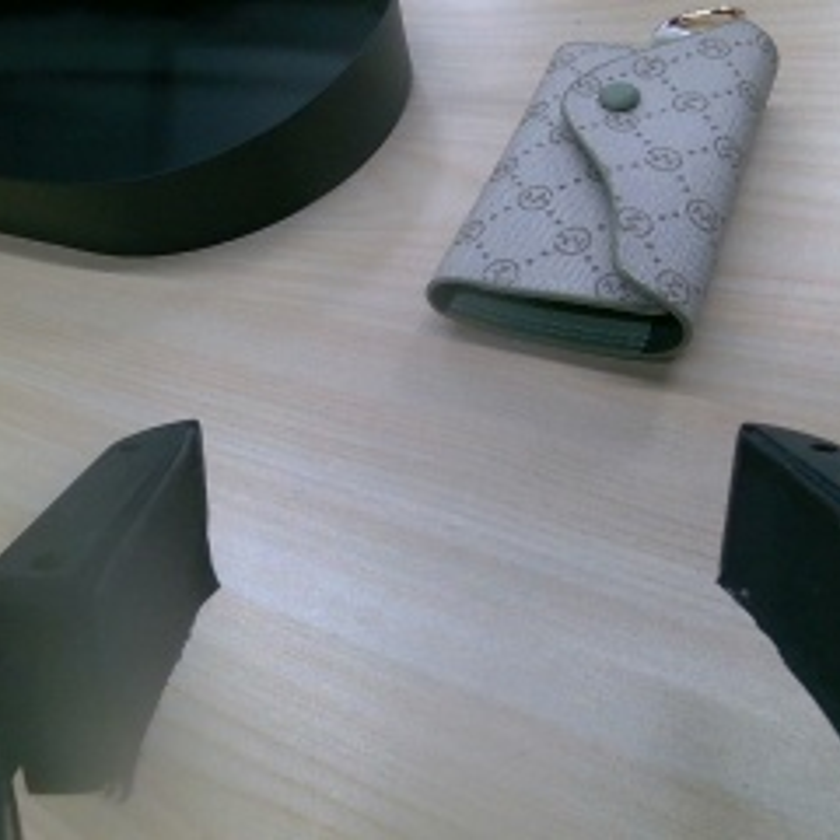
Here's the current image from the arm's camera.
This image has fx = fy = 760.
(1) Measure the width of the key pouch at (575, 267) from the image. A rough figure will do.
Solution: 6 cm
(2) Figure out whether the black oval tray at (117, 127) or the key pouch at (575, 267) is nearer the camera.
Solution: the key pouch
